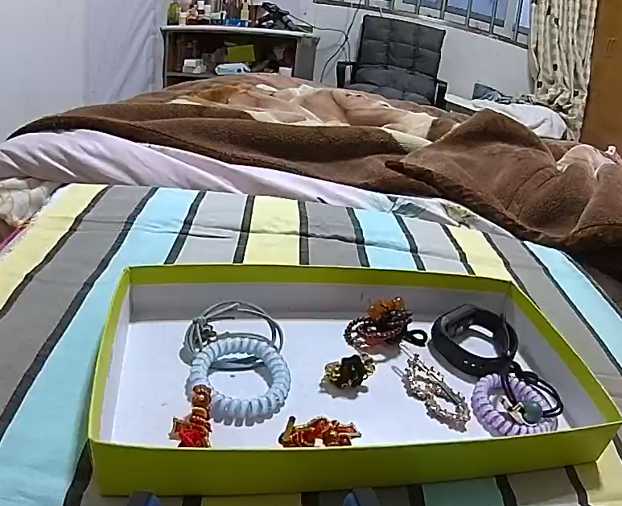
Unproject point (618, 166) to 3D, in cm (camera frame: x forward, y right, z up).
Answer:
(71.9, 51.8, 17.7)

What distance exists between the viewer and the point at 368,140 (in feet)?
2.950

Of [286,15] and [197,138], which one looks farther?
[286,15]

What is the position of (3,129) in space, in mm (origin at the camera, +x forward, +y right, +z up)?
(1396, -985, 474)

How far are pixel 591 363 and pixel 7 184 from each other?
0.764 m

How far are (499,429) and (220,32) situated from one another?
2.628 m

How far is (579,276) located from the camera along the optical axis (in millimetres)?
477

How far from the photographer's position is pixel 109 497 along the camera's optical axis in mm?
177

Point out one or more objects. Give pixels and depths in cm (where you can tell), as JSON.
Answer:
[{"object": "pale blue coil band", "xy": [239, 377]}, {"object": "shallow lime-green box", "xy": [338, 462], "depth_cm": 18.9}, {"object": "black wristband", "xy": [471, 333], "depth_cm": 34.0}, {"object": "purple coil band", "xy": [499, 401]}, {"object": "brown blanket", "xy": [539, 184], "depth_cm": 74.5}, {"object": "sparkly hair clip", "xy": [434, 389], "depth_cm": 27.2}]

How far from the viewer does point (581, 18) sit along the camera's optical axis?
214.1cm

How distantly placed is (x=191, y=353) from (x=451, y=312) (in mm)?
173

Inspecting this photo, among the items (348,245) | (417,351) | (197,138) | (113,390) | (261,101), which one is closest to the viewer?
(113,390)

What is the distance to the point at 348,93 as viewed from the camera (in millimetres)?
1375

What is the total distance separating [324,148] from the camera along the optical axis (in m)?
0.862

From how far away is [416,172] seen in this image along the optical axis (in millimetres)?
769

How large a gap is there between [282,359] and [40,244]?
24.8 cm

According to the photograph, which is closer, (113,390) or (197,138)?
(113,390)

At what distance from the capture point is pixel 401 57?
2.495 m
